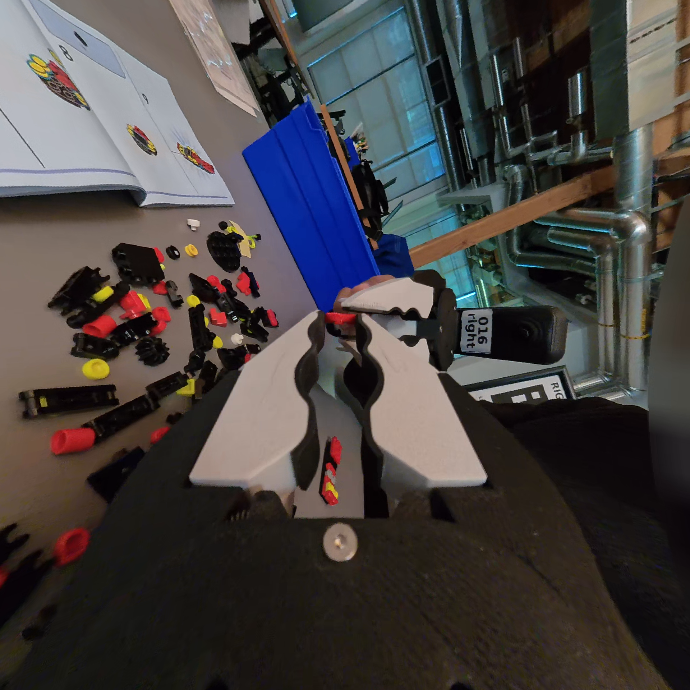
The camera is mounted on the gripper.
How far away from the viewer does the surface at (638, 238) sit? 6.6ft
Which is the more distant of the surface at (468, 34) and the surface at (588, 59)? The surface at (468, 34)
need distance the surface at (433, 325) to the surface at (588, 59) 13.8ft
Which lies at a shorter distance from the camera: the surface at (105, 9) or the surface at (447, 45)? The surface at (105, 9)
What distance is the surface at (487, 529) from the camera at? 0.2ft
Estimate how far the surface at (487, 529) lies from the surface at (468, 34) in the physical scene. 19.5ft
